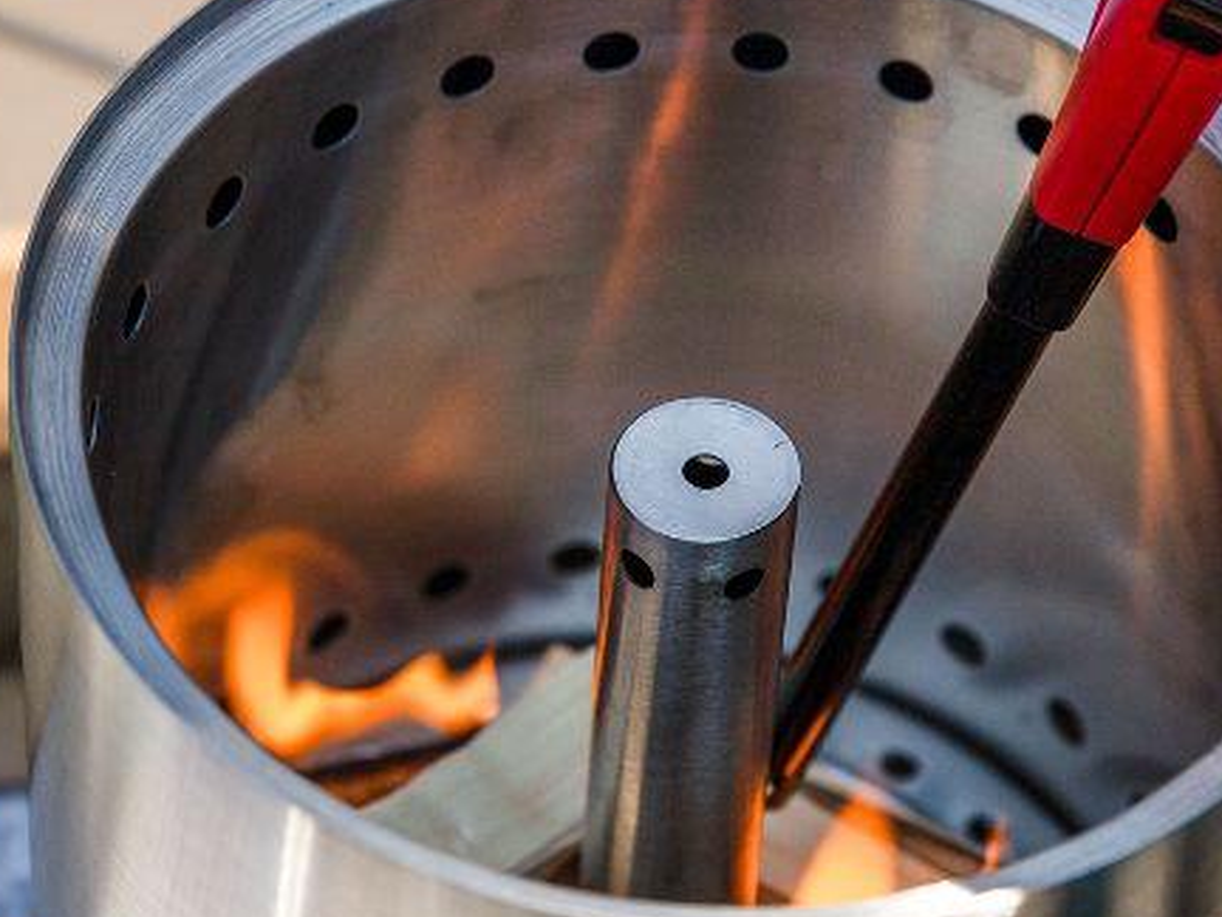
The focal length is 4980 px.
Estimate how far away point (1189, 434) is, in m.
0.71
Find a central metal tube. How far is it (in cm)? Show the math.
Location: (688, 649)
Edges: (671, 898), (711, 400)
Size in the image = sqrt((711 - 671)^2 + (898 - 400)^2) = 500 px
Real size: about 6.4 cm
Distance from the camera = focal length * real size / size in the image = 4980 * 6.4 / 500 = 63.7 cm
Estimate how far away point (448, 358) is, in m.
0.75
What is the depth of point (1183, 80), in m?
0.63
